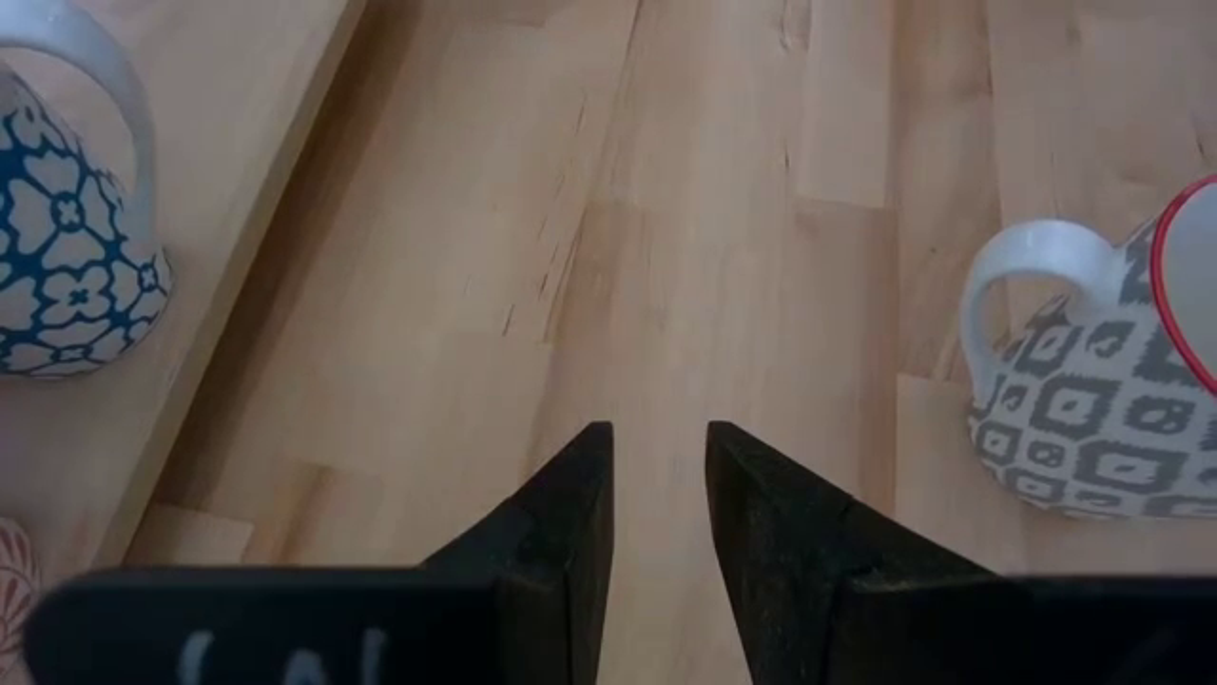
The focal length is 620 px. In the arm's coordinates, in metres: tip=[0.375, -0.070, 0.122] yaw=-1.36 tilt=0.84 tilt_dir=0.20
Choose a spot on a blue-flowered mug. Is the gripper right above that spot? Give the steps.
Blue-flowered mug: at (86, 282)
Going straight down, the gripper lands at: (640, 563)
Error right in the image ≈ -0.160 m
Error up in the image ≈ 0.064 m
Image right, in the arm's axes = (cos(yaw), sin(yaw)) = (cos(-1.36), sin(-1.36)) = (0.209, -0.978)
Image up, in the arm's axes = (-sin(yaw), cos(yaw)) = (0.978, 0.209)
Move = error right × image right + error up × image up = -0.160 × (0.209, -0.978) + 0.064 × (0.978, 0.209) = (0.029, 0.170) m
Target = tip + move = (0.375, -0.070) + (0.029, 0.170) = (0.404, 0.100) m
Length of the move = √(0.029² + 0.170²) = 0.172 m
Lined up (within 0.02 m)? 0.172 ≥ 0.02, so no
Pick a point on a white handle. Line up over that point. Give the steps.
White handle: at (1046, 248)
Going straight down, the gripper lands at: (640, 563)
Error right in the image ≈ 0.103 m
Error up in the image ≈ 0.063 m
Image right, in the arm's axes = (cos(yaw), sin(yaw)) = (cos(-1.36), sin(-1.36)) = (0.209, -0.978)
Image up, in the arm's axes = (-sin(yaw), cos(yaw)) = (0.978, 0.209)
Move = error right × image right + error up × image up = 0.103 × (0.209, -0.978) + 0.063 × (0.978, 0.209) = (0.083, -0.088) m
Target = tip + move = (0.375, -0.070) + (0.083, -0.088) = (0.458, -0.158) m
Length of the move = √(0.083² + (-0.088)²) = 0.121 m
Lined up before the move (within 0.02 m)? 0.121 ≥ 0.02, so no
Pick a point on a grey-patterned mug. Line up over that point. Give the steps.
Grey-patterned mug: at (1092, 421)
Going straight down, the gripper lands at: (640, 563)
Error right in the image ≈ 0.120 m
Error up in the image ≈ 0.025 m
Image right, in the arm's axes = (cos(yaw), sin(yaw)) = (cos(-1.36), sin(-1.36)) = (0.209, -0.978)
Image up, in the arm's axes = (-sin(yaw), cos(yaw)) = (0.978, 0.209)
Move = error right × image right + error up × image up = 0.120 × (0.209, -0.978) + 0.025 × (0.978, 0.209) = (0.050, -0.112) m
Target = tip + move = (0.375, -0.070) + (0.050, -0.112) = (0.425, -0.182) m
Length of the move = √(0.050² + (-0.112)²) = 0.123 m
Lined up before the move (within 0.02 m)? 0.123 ≥ 0.02, so no
